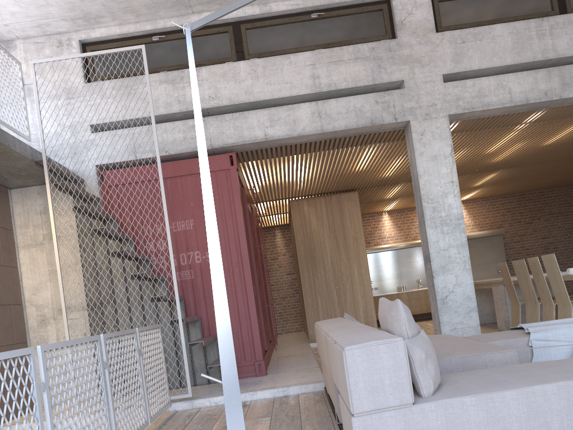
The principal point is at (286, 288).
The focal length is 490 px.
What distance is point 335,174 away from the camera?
912 cm

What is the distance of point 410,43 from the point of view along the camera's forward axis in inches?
263

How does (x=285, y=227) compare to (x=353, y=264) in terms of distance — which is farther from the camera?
(x=285, y=227)

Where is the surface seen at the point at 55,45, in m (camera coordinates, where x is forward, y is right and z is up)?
(6.71, -3.16, 3.33)

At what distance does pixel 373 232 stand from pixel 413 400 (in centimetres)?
1232

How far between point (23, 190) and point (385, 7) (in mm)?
5556

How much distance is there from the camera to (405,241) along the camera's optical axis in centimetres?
1450

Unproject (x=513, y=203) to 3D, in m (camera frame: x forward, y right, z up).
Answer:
(14.51, 6.72, 2.52)

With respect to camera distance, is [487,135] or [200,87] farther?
[487,135]

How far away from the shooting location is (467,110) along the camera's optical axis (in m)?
6.64

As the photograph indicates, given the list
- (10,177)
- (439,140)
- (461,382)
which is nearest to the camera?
(461,382)

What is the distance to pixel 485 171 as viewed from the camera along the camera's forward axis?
10.7 metres

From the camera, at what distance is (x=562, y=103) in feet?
22.5

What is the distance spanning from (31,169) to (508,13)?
6.66 metres

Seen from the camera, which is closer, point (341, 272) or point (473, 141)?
point (473, 141)

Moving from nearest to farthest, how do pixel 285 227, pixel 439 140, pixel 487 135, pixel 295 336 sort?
pixel 439 140
pixel 487 135
pixel 295 336
pixel 285 227

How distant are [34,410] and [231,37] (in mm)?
5812

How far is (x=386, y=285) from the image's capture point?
14052mm

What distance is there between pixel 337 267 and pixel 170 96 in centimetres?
515

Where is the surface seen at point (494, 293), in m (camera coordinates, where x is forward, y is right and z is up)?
(8.74, 3.71, -0.07)

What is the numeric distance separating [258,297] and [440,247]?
2848 millimetres

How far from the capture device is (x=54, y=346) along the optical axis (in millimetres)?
3067

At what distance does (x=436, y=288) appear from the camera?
6591 millimetres
